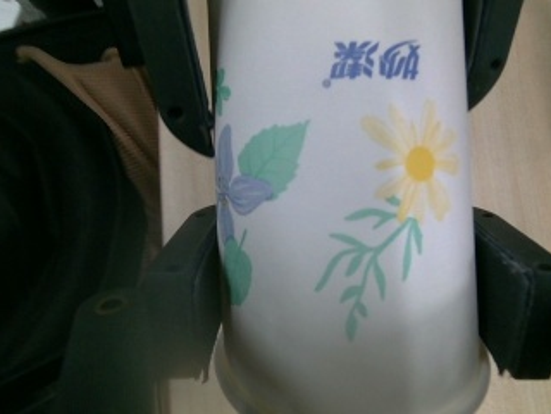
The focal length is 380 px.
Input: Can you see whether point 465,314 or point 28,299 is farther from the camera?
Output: Farther: point 28,299
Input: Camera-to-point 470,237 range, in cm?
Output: The camera is 6.2 centimeters from point 470,237.
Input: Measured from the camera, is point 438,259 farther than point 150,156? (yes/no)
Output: no
